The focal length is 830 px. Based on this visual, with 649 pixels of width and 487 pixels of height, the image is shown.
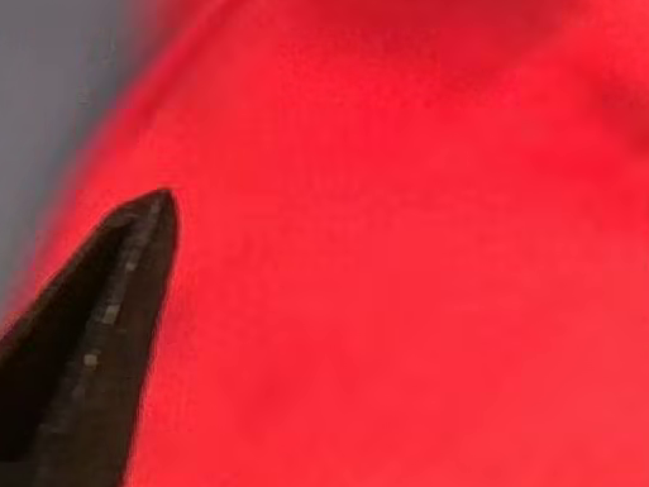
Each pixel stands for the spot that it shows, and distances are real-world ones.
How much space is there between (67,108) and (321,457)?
9.5cm

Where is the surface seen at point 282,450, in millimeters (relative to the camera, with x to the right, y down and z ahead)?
(-10, 47, 187)

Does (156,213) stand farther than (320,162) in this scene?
No

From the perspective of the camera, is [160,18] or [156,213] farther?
[160,18]

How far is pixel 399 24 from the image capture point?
0.178 metres

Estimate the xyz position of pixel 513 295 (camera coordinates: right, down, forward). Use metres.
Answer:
(0.047, 0.013, 0.204)

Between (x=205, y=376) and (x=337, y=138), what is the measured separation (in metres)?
0.058

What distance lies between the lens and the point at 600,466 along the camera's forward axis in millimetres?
227

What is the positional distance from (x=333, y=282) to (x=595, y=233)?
7.3 cm

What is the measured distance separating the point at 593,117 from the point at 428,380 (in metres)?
0.077

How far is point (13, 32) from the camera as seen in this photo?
16.0 centimetres

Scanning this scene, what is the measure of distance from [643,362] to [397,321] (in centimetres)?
8.1

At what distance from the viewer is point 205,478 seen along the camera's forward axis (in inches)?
7.18

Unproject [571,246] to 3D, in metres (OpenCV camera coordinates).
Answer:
(0.063, 0.001, 0.208)

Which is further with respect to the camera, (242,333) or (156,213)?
(242,333)

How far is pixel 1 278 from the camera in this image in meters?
0.164

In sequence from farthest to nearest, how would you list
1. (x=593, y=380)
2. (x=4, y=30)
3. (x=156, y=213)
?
(x=593, y=380) > (x=4, y=30) > (x=156, y=213)

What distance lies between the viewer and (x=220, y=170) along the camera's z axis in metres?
0.171

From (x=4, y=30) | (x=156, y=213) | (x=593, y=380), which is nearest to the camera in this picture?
(x=156, y=213)

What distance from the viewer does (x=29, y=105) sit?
0.162m

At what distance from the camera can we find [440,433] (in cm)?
20.3

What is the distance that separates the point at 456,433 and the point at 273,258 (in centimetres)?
6.8

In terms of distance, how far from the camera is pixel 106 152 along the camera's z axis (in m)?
0.165
